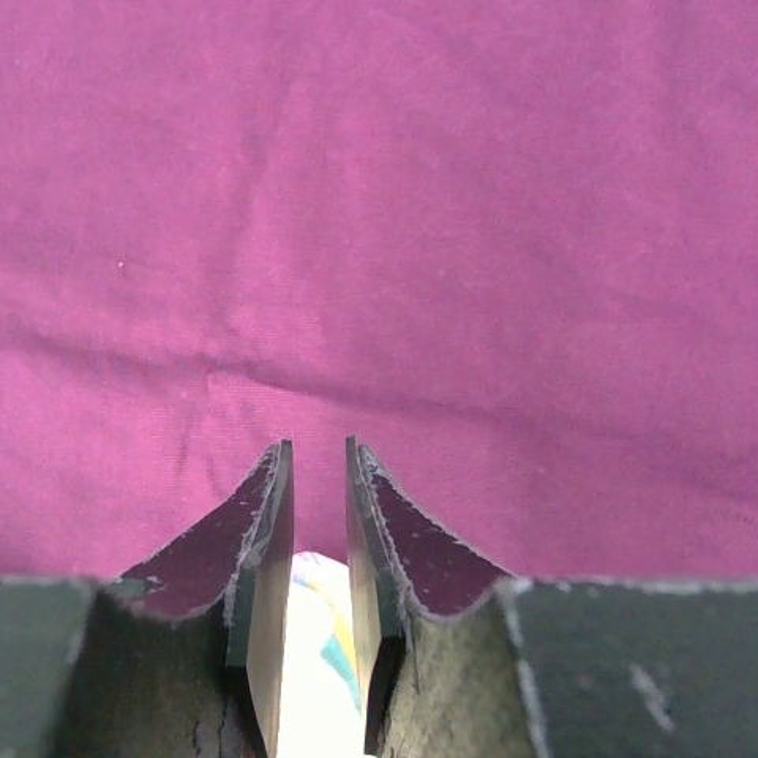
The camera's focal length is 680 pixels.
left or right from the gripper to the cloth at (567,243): Right
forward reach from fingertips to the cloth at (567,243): 4.6 inches
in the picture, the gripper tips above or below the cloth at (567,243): Below
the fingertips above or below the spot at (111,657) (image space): Above
